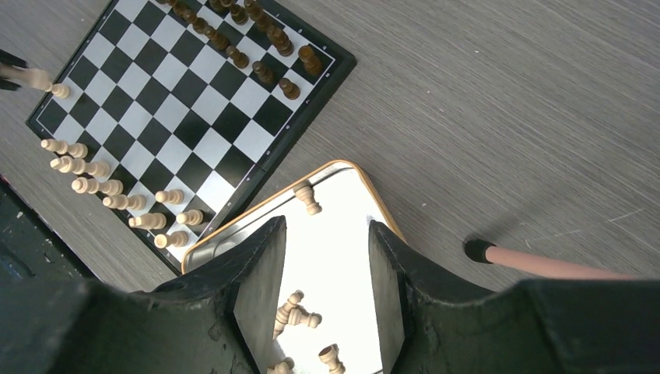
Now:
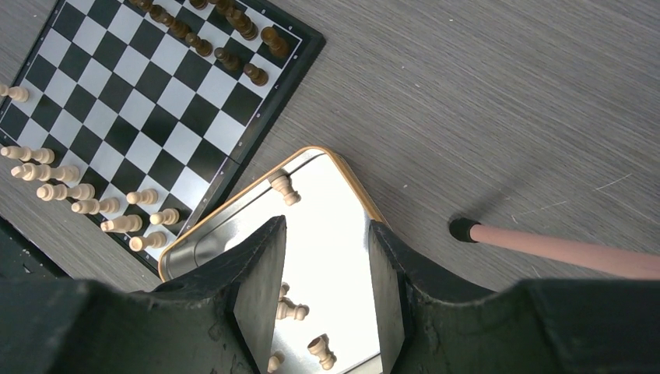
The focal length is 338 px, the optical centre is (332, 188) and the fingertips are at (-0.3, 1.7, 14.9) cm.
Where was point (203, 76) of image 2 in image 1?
[237, 87]
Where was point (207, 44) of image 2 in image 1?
[244, 57]
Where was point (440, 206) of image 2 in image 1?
[456, 227]
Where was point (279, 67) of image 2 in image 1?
[311, 83]
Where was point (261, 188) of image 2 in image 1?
[285, 197]
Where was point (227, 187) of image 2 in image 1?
[252, 193]
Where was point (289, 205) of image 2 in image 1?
[311, 215]
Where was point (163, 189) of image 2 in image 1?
[189, 191]
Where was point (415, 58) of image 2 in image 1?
[440, 84]
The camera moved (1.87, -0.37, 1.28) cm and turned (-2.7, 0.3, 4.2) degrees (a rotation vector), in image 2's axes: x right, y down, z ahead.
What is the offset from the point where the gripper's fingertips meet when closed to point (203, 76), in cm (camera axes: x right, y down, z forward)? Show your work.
In image 1: (237, 87)
Lens distortion: small
Without the rotation = (237, 87) rotated by (2.7, -0.3, -4.2) degrees = (226, 77)
Shift in x = 226 - 203 = 23 px
Pixels from centre = 226 - 332 = -106 px
Depth = (focal length × move right - pixels from centre × move ahead) / shift = (338 × 1.87 - (-106) × 1.28) / 23 = (632.06 - (-135.68)) / 23 = 767.74 / 23 = 33.4 cm
Right of the camera = (x - centre x) × depth / focal length = (203 - 332) × 33.4 / 338 = -12.7 cm
Down from the camera = (y - centre y) × depth / focal length = (76 - 188) × 33.4 / 338 = -11.1 cm
From the fingertips = (right, down, depth) - fingertips = (-12.7, -11.1, 33.4) - (-0.3, 1.7, 14.9) = (-12.4, -12.8, 18.5) cm
Would the fingertips close on that exact spot? no
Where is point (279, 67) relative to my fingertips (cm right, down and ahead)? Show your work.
In image 1: (311, 83)
Lens distortion: small
Without the rotation = (311, 83) rotated by (2.7, -0.3, -4.2) degrees = (301, 67)
Shift in x = 301 - 279 = 22 px
Pixels from centre = 301 - 332 = -31 px
Depth = (focal length × move right - pixels from centre × move ahead) / shift = (338 × 1.87 - (-31) × 1.28) / 22 = (632.06 - (-39.68)) / 22 = 671.74 / 22 = 30.5 cm
Right of the camera = (x - centre x) × depth / focal length = (279 - 332) × 30.5 / 338 = -4.8 cm
Down from the camera = (y - centre y) × depth / focal length = (67 - 188) × 30.5 / 338 = -10.9 cm
From the fingertips = (right, down, depth) - fingertips = (-4.8, -10.9, 30.5) - (-0.3, 1.7, 14.9) = (-4.5, -12.6, 15.6) cm
Would the fingertips close on that exact spot? no
